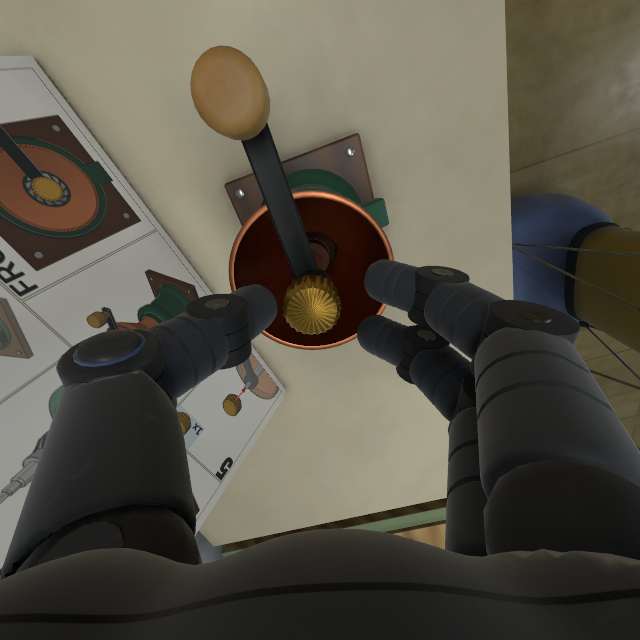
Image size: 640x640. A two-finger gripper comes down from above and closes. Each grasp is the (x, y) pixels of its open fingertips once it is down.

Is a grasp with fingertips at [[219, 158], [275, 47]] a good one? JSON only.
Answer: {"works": true}

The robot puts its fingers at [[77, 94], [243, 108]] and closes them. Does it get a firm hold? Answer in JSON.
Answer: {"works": false, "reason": "finger_hits_object"}

